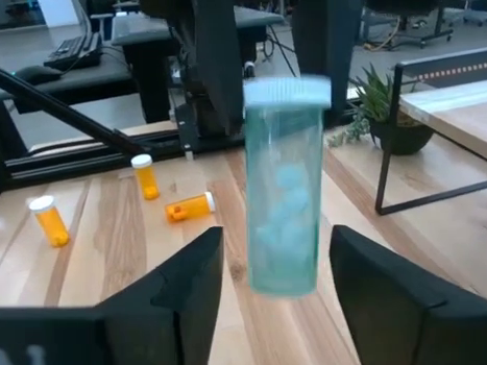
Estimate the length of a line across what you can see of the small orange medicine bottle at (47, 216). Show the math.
Real span ≈ 6.7 cm
Endpoints: (39, 197), (59, 246)
Apparent span = √((59 - 39)² + (246 - 197)²) = 53 px
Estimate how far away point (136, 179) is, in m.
0.54
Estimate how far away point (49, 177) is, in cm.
55.9
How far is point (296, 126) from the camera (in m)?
0.10
